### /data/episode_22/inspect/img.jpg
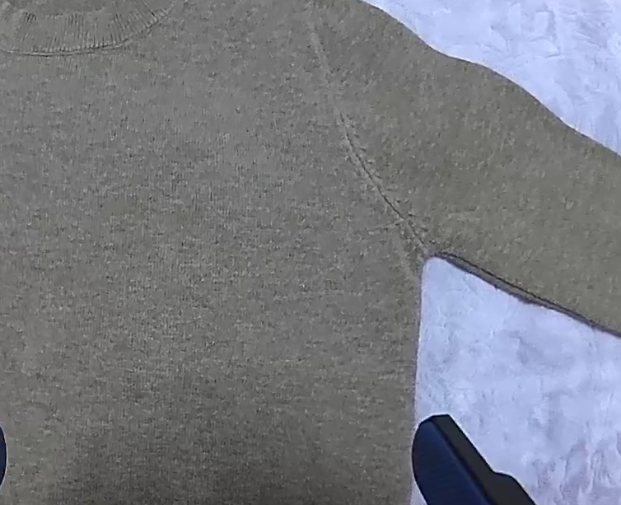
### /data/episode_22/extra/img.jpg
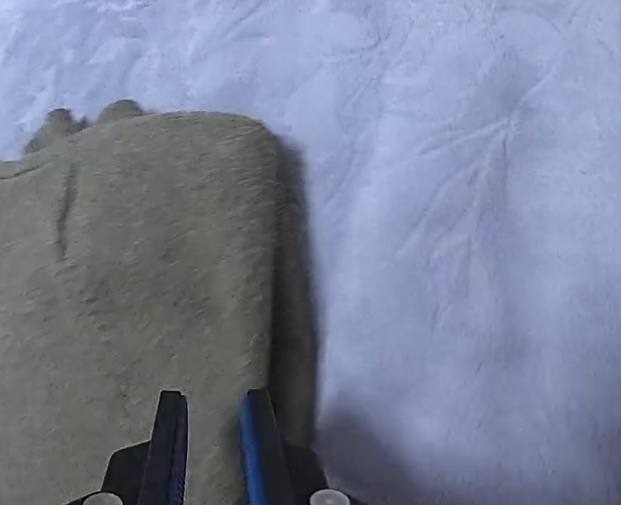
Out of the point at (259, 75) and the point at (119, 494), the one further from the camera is the point at (259, 75).
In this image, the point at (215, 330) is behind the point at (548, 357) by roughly 3.0 cm.
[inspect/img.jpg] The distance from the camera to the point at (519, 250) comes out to 30.5 cm.
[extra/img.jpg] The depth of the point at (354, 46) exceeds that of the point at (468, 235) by 3.1 cm.
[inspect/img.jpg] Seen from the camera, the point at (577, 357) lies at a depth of 29.3 cm.
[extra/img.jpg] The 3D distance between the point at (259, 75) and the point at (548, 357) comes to 14.6 cm.
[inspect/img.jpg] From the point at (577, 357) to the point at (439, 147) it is 16.0 cm.
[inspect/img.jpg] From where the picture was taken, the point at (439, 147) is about 31.3 cm away.
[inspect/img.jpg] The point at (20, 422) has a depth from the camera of 22.1 cm.
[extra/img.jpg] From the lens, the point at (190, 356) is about 15.3 cm away.
